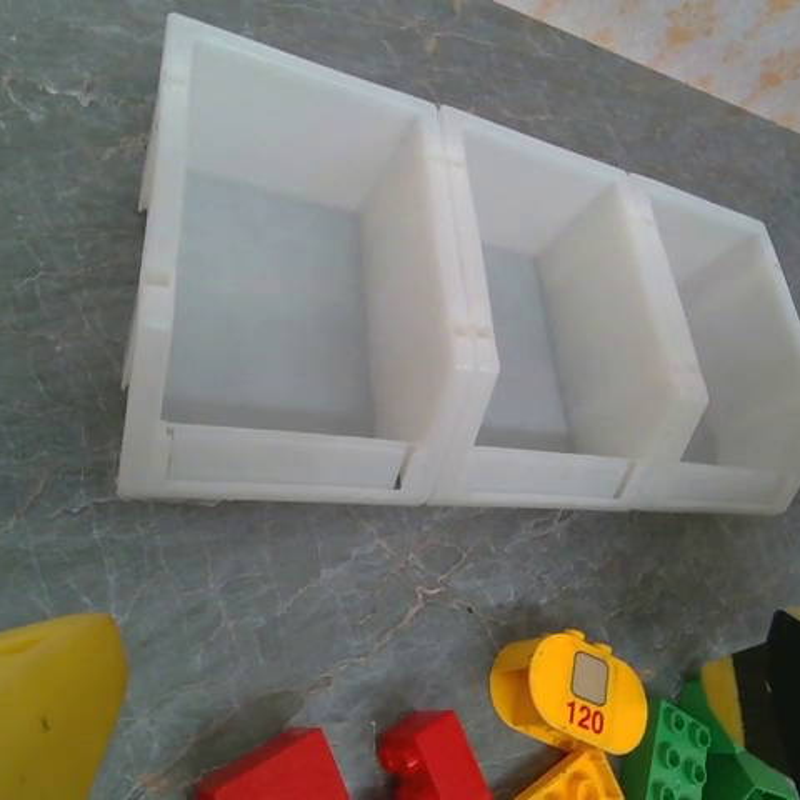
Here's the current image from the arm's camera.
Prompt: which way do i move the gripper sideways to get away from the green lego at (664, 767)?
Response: left

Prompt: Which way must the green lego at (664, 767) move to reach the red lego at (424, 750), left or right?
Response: left

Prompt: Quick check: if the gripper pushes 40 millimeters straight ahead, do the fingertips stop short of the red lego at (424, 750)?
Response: yes

